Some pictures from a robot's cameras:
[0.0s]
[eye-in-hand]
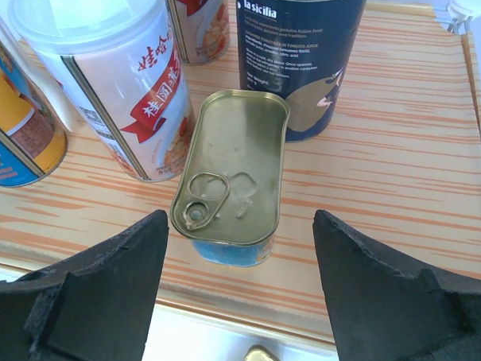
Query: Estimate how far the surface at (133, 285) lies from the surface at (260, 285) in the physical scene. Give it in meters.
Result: around 0.096 m
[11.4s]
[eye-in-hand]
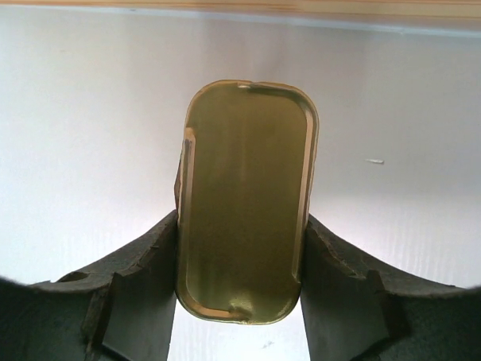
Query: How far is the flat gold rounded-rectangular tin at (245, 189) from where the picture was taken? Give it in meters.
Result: around 0.117 m
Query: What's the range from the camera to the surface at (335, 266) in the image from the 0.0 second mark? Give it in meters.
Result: around 0.114 m
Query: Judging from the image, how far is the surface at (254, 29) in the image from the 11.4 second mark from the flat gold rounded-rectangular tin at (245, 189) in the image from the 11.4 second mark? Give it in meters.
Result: around 0.132 m
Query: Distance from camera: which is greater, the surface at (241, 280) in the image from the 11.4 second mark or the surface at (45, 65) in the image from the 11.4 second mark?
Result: the surface at (45, 65) in the image from the 11.4 second mark
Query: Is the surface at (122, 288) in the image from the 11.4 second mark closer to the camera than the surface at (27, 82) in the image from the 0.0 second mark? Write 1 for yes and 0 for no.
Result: 1
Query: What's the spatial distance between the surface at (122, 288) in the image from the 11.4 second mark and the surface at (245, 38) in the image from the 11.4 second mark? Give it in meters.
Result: around 0.181 m
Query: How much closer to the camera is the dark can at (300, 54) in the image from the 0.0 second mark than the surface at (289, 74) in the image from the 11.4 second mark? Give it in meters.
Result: 0.036 m
